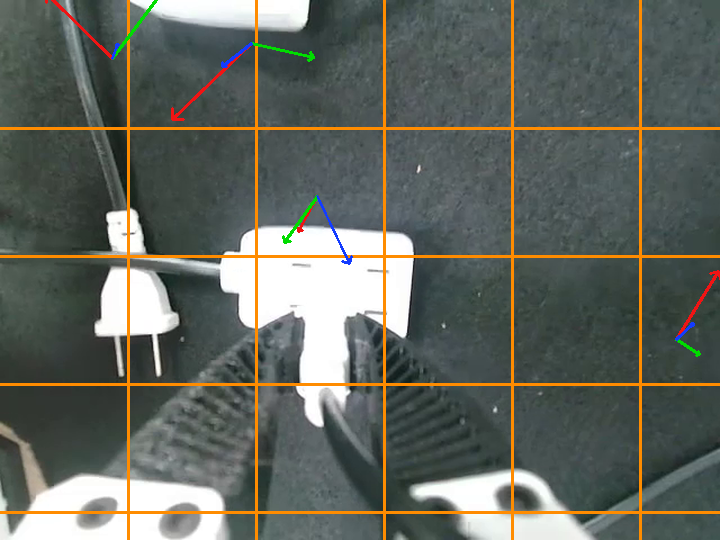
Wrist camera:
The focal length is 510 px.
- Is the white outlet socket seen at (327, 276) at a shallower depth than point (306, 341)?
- no
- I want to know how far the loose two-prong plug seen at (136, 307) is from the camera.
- approx. 6.4 inches
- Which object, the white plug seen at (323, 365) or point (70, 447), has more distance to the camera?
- point (70, 447)
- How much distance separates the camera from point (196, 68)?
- approx. 6.2 inches
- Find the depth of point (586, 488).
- approx. 6.4 inches
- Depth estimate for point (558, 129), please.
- approx. 5.8 inches
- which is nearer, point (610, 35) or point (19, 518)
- point (610, 35)
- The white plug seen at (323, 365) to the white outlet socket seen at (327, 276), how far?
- approx. 1.4 inches
